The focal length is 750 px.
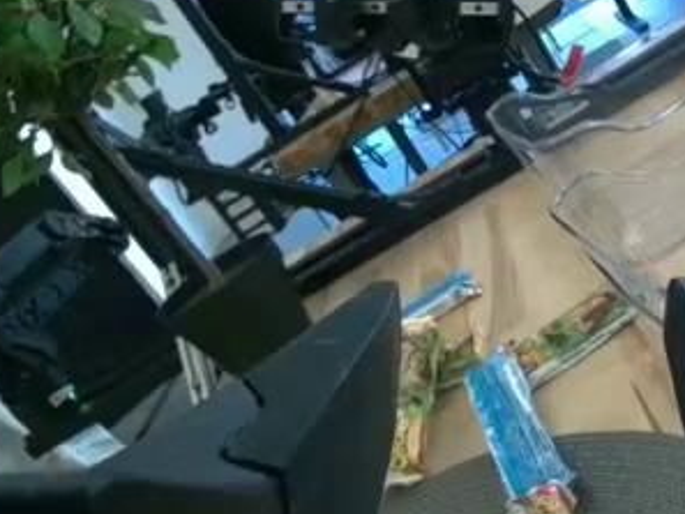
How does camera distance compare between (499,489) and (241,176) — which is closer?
(499,489)

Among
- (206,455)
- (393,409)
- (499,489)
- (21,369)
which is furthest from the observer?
(21,369)

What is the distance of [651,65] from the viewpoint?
70.4cm

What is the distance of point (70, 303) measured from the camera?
35.62 inches

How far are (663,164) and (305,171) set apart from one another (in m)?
1.194

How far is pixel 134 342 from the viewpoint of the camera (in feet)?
3.054

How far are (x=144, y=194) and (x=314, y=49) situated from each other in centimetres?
20.0

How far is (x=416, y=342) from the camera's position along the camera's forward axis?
0.537 meters

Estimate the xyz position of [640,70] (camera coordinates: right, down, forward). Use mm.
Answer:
(299, -188, 706)

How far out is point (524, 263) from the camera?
563mm

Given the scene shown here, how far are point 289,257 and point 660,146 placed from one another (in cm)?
42.0

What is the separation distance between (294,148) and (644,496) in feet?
4.764

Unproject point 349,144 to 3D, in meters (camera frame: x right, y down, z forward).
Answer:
(0.020, -0.250, 1.660)

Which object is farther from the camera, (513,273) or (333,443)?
(513,273)

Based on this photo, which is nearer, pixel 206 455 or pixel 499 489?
pixel 206 455

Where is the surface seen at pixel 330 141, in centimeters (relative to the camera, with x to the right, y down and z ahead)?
(-2.0, -25.6, 167.0)

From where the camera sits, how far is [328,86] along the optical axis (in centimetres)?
191.1

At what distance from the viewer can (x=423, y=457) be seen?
0.441 m

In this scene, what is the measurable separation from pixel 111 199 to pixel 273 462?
0.639 metres

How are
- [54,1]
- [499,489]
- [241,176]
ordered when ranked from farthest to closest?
1. [241,176]
2. [54,1]
3. [499,489]

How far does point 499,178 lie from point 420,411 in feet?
1.115

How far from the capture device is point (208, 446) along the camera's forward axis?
0.065 m

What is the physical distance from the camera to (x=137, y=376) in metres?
0.908
